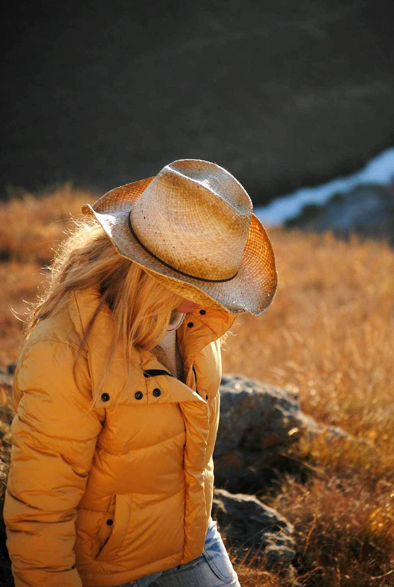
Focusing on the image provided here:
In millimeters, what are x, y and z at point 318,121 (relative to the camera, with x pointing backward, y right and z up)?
(-22609, 5541, 7832)

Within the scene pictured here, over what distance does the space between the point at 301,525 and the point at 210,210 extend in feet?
5.64

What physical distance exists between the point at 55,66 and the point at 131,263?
2467 cm

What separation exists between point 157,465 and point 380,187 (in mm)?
15096

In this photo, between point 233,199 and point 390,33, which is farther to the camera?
point 390,33

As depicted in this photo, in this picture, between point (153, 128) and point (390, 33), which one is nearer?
point (153, 128)

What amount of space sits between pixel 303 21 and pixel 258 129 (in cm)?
1001

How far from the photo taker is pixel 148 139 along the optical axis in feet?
67.1

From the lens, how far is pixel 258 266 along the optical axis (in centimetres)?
180

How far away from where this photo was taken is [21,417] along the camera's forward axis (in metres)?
1.35

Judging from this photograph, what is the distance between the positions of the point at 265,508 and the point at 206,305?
1.36 m

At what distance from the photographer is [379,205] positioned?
1385 centimetres

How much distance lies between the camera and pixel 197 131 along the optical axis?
70.8ft

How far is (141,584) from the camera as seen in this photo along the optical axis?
1569 mm

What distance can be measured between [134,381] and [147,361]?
0.08 metres

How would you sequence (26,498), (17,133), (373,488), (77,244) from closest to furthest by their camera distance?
(26,498), (77,244), (373,488), (17,133)

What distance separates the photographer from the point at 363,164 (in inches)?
764

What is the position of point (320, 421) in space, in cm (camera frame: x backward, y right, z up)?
(-327, 81, -84)

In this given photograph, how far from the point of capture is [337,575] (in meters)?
2.10

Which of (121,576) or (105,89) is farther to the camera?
(105,89)

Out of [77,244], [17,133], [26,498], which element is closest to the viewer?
[26,498]

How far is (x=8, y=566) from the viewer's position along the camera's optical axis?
1813mm

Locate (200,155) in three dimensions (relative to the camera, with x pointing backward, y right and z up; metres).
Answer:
(-19.88, 0.13, 5.50)
